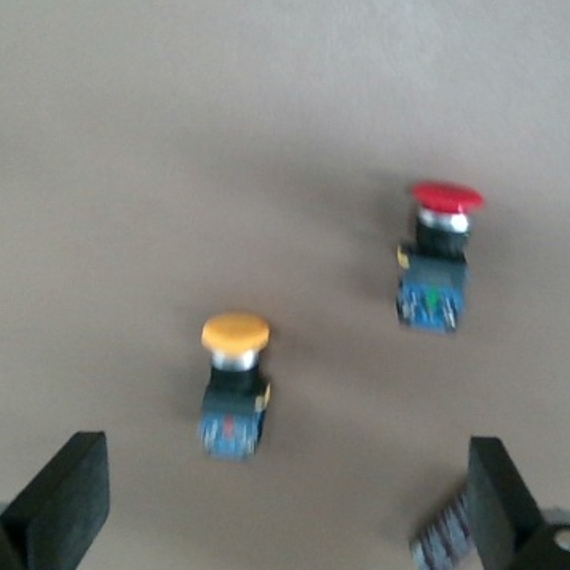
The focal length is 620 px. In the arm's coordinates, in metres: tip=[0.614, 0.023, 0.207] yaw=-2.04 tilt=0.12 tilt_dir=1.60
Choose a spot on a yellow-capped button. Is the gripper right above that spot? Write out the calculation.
Yellow-capped button: pixel (229, 332)
Spot straight below the gripper: (349, 267)
Offset right in the picture ≈ -0.069 m
Offset up in the picture ≈ -0.035 m
Picture right, in the arm's axes = (cos(yaw), sin(yaw)) = (cos(-2.04), sin(-2.04)) = (-0.452, -0.892)
Picture up, in the arm's axes = (-sin(yaw), cos(yaw)) = (0.892, -0.452)
Move = offset right × picture right + offset up × picture up = -0.069 × (-0.452, -0.892) + (-0.035) × (0.892, -0.452) = (0.000, 0.077) m
New position = tip + move = (0.614, 0.023) + (0.000, 0.077) = (0.614, 0.100) m
Distance to move = √(0.000² + 0.077²) = 0.077 m
Lined up (within 0.02 m)? 0.077 ≥ 0.02, so no
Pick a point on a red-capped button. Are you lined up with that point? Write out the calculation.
Red-capped button: pixel (438, 197)
Spot straight below the gripper: (349, 267)
Offset right in the picture ≈ 0.050 m
Offset up in the picture ≈ 0.045 m
Picture right, in the arm's axes = (cos(yaw), sin(yaw)) = (cos(-2.04), sin(-2.04)) = (-0.452, -0.892)
Picture up, in the arm's axes = (-sin(yaw), cos(yaw)) = (0.892, -0.452)
Move = offset right × picture right + offset up × picture up = 0.050 × (-0.452, -0.892) + 0.045 × (0.892, -0.452) = (0.018, -0.065) m
New position = tip + move = (0.614, 0.023) + (0.018, -0.065) = (0.632, -0.042) m
Distance to move = √(0.018² + (-0.065)²) = 0.067 m
Lined up (within 0.02 m)? 0.067 ≥ 0.02, so no
